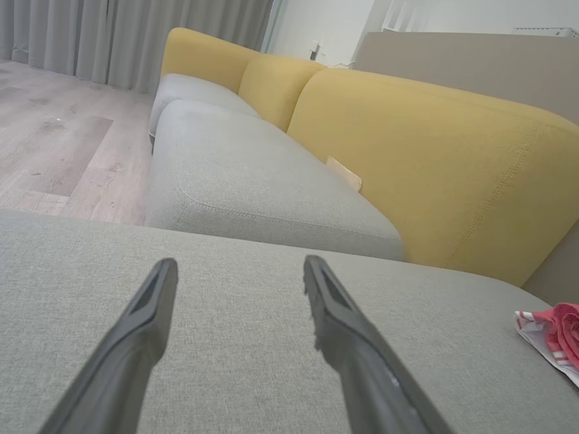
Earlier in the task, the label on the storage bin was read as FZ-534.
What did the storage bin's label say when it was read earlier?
The storage bin's label said FZ-534.
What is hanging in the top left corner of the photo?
a grey curtain
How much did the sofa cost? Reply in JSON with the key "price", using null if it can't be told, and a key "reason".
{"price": null, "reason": "The photo doesn't show what the sofa cost."}
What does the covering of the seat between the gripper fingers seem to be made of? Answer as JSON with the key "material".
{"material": "woven fabric"}
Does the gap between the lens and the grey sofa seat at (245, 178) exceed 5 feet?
No.
